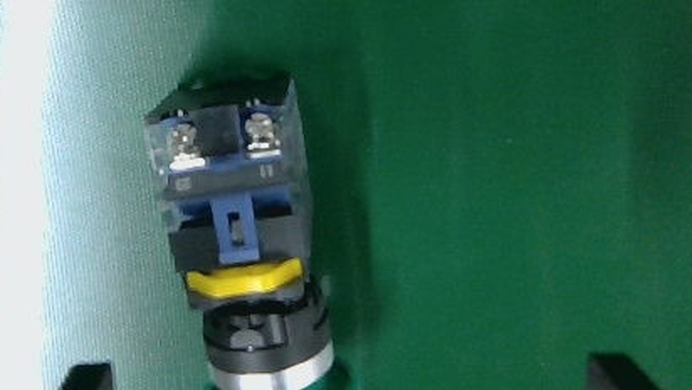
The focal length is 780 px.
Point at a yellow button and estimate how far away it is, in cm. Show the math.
Pixel: (225, 283)
Endpoints: (189, 288), (300, 272)
Apparent size = sqrt((300 - 189)^2 + (288 - 272)^2) = 112 px
Actual size ≈ 2.4 cm
Distance = focal length * actual size / apparent size = 780 * 2.4 / 112 = 16.7 cm
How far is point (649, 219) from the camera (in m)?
0.189
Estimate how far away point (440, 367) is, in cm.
20.0
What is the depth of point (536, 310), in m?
0.196
